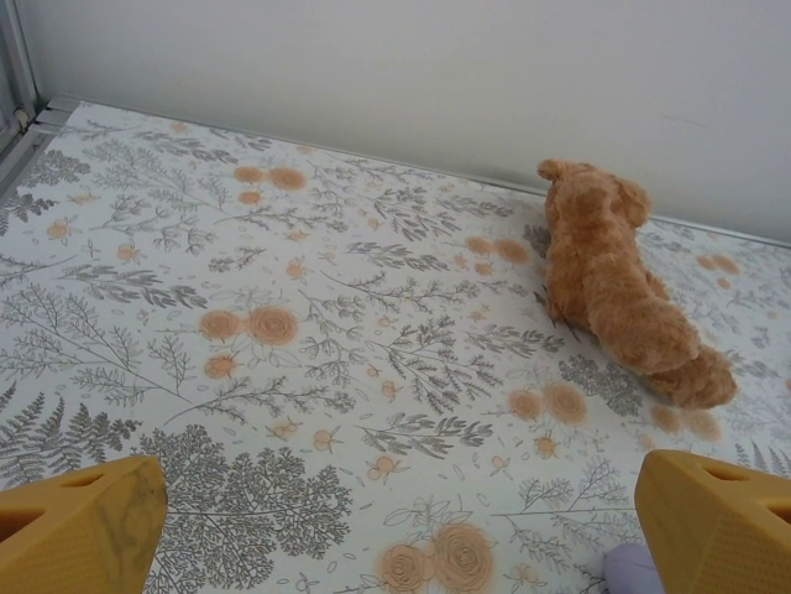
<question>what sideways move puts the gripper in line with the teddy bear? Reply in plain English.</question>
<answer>Approximately 7.1 in right.</answer>
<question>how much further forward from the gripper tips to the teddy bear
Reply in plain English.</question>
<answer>12.5 in in the pointing direction.</answer>
